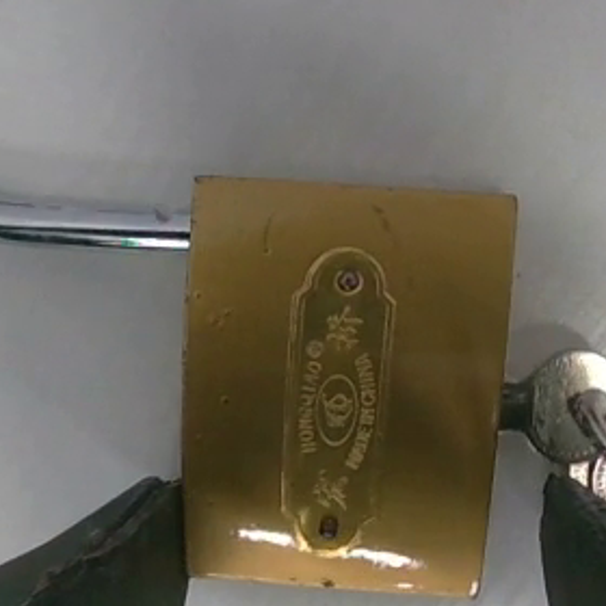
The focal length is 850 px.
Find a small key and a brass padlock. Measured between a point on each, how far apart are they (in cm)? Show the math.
Small key: at (539, 412), depth ≈ 14.6 cm
Brass padlock: at (347, 308), depth ≈ 13.0 cm
Offset in the image plane ≈ 3.7 cm
Depth offset = 14.6 - 13.0 = 1.6 cm
Straight-line distance = √(offset in the image plane² + depth offset²) = √(3.7² + 1.6²) = 4.0 cm
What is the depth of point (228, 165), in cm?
14.2
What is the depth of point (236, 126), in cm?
14.0
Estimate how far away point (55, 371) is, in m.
0.150
